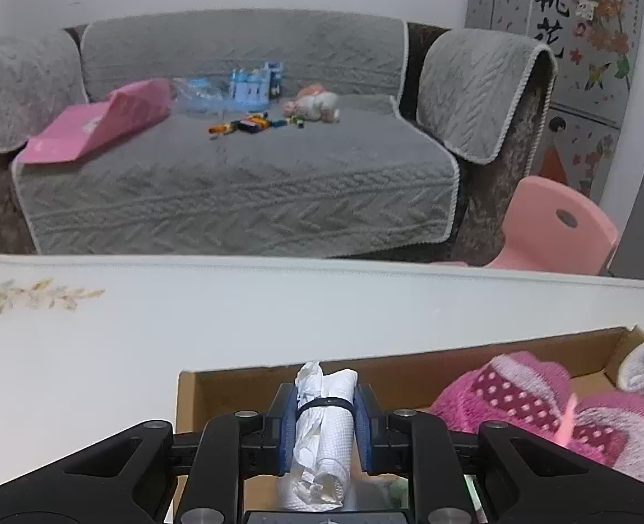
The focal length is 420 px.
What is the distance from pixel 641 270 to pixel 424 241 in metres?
0.792

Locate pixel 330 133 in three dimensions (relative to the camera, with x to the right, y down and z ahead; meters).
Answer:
(0.023, -0.339, 1.076)

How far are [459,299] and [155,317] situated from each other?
0.256 m

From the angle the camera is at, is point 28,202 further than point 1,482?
Yes

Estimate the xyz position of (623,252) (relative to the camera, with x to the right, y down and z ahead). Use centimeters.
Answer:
(104.1, -6.0, 118.4)

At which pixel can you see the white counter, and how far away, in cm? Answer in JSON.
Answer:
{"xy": [106, 333], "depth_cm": 28.0}

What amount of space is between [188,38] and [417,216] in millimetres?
993

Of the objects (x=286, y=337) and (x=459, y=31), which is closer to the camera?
(x=286, y=337)

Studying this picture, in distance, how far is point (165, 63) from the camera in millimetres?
1273

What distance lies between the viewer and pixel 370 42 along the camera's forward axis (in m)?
1.317

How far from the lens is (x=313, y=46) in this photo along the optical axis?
1310 mm

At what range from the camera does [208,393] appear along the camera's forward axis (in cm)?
20.1

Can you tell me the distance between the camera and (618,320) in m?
0.351

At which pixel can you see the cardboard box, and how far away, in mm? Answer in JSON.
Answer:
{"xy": [240, 384], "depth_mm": 203}

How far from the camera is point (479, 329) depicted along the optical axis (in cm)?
32.3

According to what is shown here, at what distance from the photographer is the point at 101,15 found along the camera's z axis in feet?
4.114

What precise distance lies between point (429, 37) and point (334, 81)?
1.265 ft

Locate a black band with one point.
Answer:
[328,403]

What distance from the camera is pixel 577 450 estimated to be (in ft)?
0.482

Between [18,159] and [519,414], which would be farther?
[18,159]
